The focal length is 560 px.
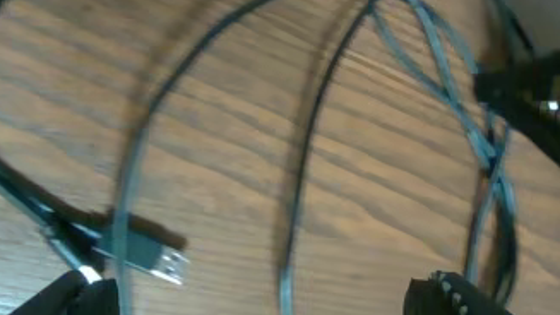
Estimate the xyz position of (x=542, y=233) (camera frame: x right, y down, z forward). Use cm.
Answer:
(16.0, 4.6, 34.9)

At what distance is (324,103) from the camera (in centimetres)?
27.7

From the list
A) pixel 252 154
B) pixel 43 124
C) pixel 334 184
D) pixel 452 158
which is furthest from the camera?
pixel 452 158

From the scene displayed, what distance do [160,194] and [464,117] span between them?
0.176m

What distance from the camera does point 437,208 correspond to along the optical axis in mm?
312

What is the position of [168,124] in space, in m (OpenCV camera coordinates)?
(-0.049, -0.015, 0.242)

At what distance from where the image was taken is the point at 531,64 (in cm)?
28.2

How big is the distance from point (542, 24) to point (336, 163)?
0.553ft

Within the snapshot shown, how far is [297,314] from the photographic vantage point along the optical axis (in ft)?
0.909

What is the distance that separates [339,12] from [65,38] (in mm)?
133

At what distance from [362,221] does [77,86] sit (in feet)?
0.505

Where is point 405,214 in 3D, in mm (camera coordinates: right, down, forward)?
(66, 30, 302)

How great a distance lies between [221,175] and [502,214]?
0.176 m

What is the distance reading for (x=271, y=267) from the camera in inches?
10.59

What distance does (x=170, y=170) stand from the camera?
0.244 meters

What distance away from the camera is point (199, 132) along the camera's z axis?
0.817ft

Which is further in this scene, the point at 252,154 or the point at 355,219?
the point at 355,219

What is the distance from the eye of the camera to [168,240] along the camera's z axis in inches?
9.69

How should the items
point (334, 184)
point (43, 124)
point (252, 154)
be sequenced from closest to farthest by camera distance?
point (43, 124)
point (252, 154)
point (334, 184)

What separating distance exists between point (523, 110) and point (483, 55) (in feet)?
0.148

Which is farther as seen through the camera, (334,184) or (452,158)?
(452,158)

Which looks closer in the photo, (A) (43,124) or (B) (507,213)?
(A) (43,124)

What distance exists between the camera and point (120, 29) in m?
0.230
